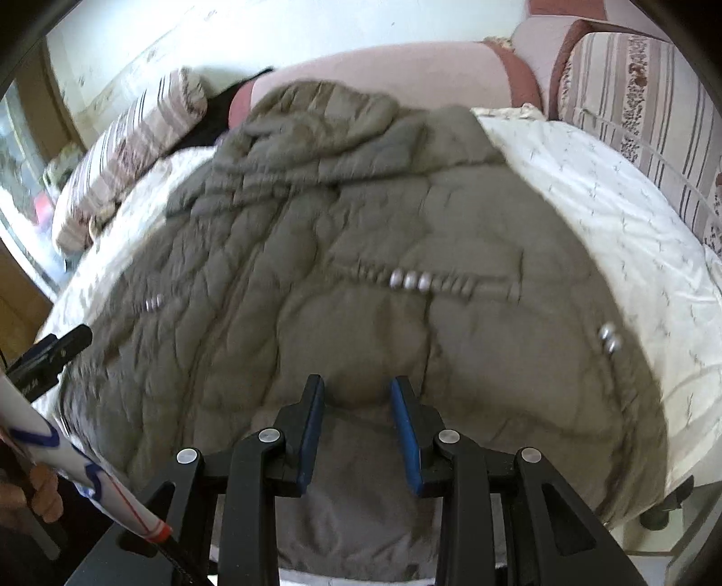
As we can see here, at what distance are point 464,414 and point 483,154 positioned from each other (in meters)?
0.285

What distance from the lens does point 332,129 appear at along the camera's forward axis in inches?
10.93

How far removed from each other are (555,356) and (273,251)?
0.211m

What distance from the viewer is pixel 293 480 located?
62mm

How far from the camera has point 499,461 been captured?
0.065m

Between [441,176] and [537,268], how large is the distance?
0.151m

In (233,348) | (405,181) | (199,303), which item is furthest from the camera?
(405,181)

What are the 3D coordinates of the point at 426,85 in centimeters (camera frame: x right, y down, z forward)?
(15.7, -51.2, 45.7)

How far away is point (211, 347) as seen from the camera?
0.539ft

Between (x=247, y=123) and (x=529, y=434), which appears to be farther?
(x=247, y=123)

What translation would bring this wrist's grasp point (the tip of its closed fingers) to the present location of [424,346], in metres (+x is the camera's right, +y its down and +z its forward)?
(0.033, -0.018, 0.007)

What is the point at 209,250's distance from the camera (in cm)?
24.7

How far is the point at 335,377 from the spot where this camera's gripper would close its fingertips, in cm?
1.3

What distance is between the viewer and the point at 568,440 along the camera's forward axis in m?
0.085

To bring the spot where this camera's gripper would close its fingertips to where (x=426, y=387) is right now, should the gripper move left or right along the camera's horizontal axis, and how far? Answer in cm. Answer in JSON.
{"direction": "right", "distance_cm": 3.1}

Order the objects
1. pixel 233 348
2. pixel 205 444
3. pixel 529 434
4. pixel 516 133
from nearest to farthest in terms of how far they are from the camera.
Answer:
1. pixel 529 434
2. pixel 205 444
3. pixel 233 348
4. pixel 516 133

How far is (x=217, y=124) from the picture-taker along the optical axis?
1.979ft

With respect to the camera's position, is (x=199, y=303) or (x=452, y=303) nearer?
(x=452, y=303)

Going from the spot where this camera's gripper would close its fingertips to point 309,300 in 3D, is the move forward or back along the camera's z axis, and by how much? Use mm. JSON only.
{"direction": "forward", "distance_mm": 45}

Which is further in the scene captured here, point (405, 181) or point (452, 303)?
point (405, 181)

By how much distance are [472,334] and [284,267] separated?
0.139 metres

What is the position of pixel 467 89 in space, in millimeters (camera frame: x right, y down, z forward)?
(255, -511, 447)

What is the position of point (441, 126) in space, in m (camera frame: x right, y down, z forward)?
(0.111, -0.241, 0.290)

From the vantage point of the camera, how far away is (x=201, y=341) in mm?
169

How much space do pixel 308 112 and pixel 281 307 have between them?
302 mm

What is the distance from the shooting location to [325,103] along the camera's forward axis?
318mm

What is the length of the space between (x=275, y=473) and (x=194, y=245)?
27.7 cm
